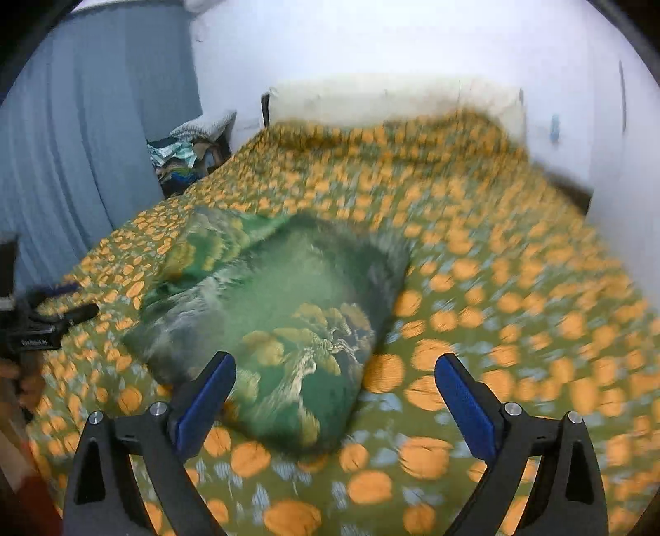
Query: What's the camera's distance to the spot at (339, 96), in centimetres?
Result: 125.8 cm
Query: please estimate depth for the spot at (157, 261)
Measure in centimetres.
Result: 55.8 cm
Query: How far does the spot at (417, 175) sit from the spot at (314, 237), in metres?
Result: 0.700 m
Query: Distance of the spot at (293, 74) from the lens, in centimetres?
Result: 136.1 cm
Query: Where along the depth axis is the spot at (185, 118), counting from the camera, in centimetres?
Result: 168.1 cm
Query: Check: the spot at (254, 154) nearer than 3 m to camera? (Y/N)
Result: Y
